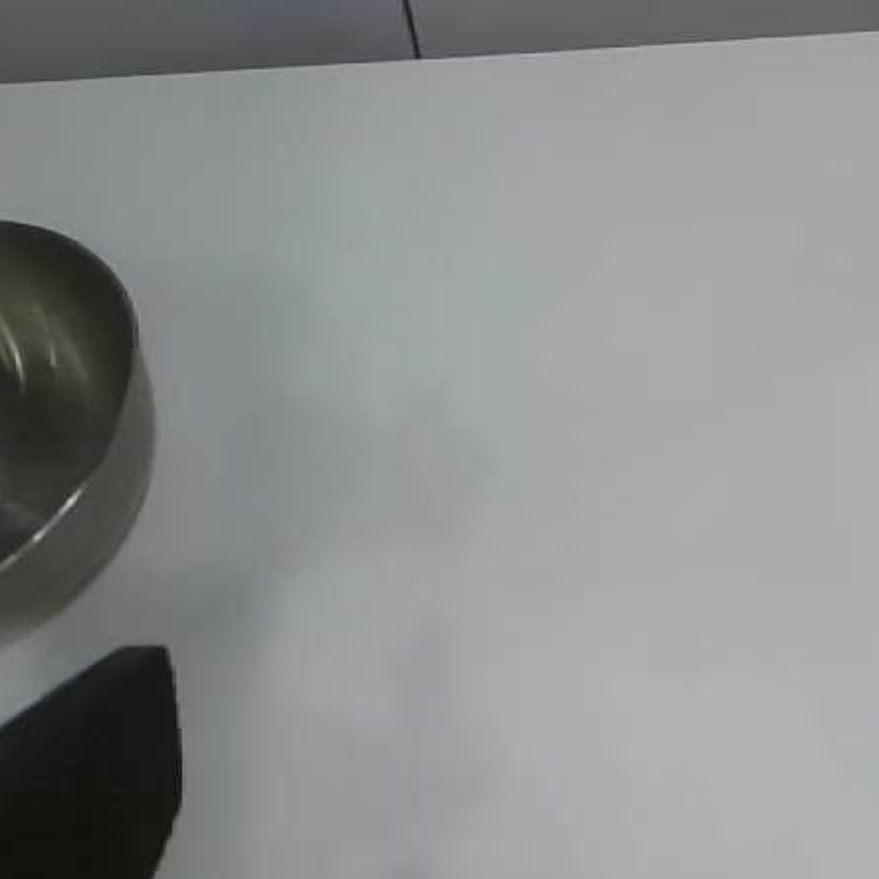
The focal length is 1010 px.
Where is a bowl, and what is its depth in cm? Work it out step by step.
Pixel: (20, 434)
Endpoints: (20, 224), (20, 624)
Span in the image = 624 - 224 = 400 px
Physical span: about 17.8 cm
Distance = focal length * physical span / span in the image = 1010 * 17.8 / 400 = 44.9 cm
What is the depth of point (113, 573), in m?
0.446
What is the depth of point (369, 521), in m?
0.455
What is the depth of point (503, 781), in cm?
38.9
